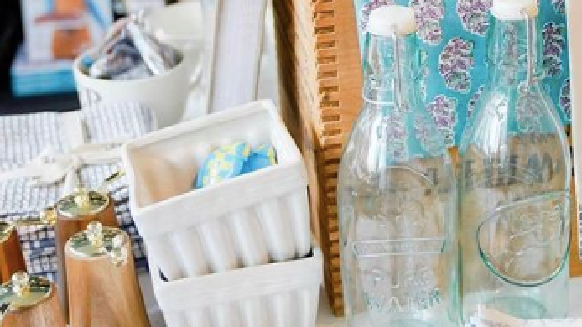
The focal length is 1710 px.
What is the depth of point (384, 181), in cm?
126.6
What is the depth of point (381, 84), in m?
1.226
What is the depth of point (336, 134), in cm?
130.2
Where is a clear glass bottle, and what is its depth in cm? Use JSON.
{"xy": [394, 208], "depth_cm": 128.0}
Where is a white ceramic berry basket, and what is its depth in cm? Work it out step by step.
Position in the image: (220, 207)
Edge pixels: (129, 192), (307, 198)
Apparent size = sqrt((307 - 129)**2 + (198 - 192)**2) = 178 px
Real size ~ 12.9 cm
Depth = focal length * real size / apparent size = 1710 * 12.9 / 178 = 123.9 cm
